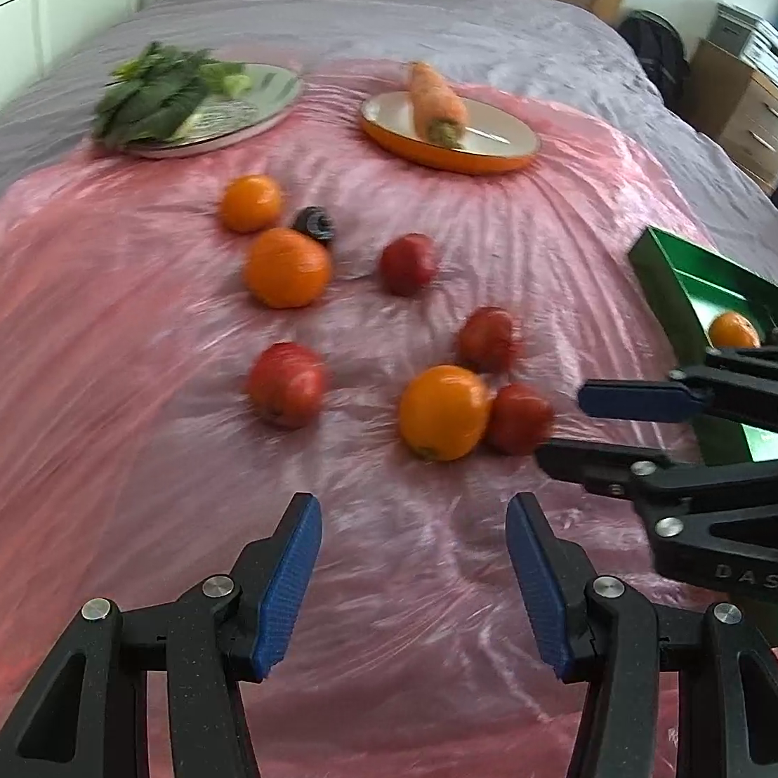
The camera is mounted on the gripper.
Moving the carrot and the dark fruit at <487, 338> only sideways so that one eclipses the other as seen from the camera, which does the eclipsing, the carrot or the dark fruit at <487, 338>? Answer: The dark fruit.
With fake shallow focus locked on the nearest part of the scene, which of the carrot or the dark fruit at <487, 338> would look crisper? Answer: The dark fruit.
